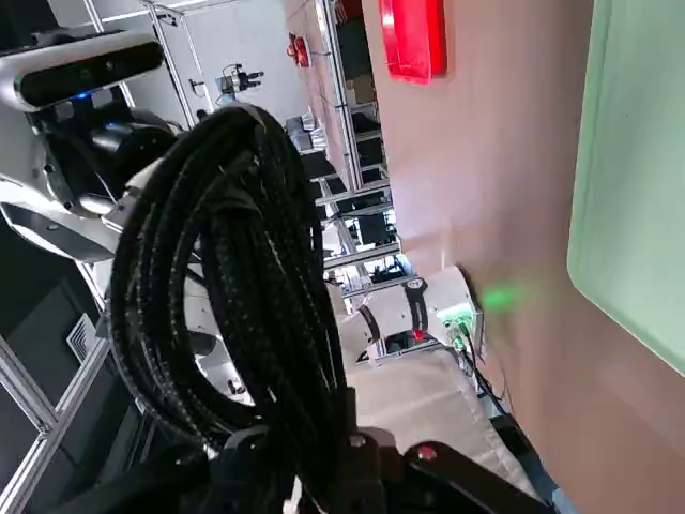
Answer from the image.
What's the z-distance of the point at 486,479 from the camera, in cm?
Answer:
I'd say 9.3 centimeters.
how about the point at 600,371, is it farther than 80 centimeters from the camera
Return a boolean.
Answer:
false
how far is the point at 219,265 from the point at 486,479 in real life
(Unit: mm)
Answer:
approx 95 millimeters
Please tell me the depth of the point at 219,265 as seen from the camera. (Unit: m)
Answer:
About 0.133 meters.
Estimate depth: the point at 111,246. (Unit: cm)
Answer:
Approximately 28.0 centimeters.
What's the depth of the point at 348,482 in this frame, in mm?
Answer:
It's about 87 millimeters away.
